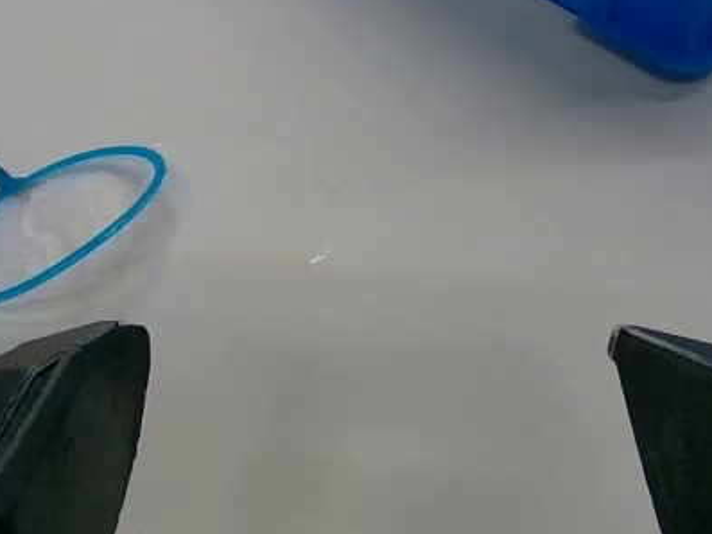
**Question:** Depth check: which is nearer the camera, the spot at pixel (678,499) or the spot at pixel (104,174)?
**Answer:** The spot at pixel (678,499)

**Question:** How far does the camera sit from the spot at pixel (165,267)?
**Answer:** 20.7 cm

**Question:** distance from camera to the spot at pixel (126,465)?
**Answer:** 8.8 cm

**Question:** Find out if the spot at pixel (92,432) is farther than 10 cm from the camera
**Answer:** No

